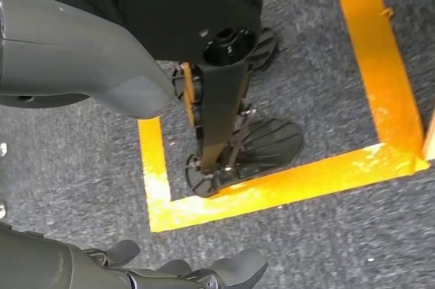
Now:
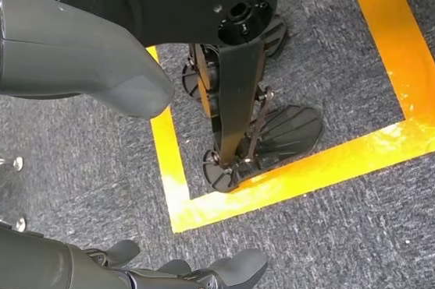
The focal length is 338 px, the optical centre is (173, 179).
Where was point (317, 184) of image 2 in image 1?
[293, 197]
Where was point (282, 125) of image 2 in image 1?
[265, 136]
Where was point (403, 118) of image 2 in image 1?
[378, 141]
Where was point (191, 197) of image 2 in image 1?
[172, 199]
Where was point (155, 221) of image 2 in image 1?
[134, 219]
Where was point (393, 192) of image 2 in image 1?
[362, 212]
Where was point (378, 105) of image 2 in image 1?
[356, 127]
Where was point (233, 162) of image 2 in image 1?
[214, 169]
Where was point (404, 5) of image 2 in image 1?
[388, 33]
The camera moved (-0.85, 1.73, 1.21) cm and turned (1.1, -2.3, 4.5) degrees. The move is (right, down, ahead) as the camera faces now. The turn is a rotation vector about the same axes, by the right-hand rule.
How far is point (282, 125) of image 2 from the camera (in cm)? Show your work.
Match in image 1: (265, 136)
Lens distortion: small
With the camera's turn undone = (265, 136) rotated by (-1.1, 2.3, -4.5) degrees = (276, 134)
Parallax in y = 134 - 125 = 9 px, too small to triangulate
Depth: about 61.9 cm
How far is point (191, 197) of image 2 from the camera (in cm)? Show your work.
Match in image 1: (172, 199)
Lens distortion: small
With the camera's turn undone = (172, 199) rotated by (-1.1, 2.3, -4.5) degrees = (187, 205)
Parallax in y = 205 - 197 = 8 px, too small to triangulate
Depth: about 72.9 cm
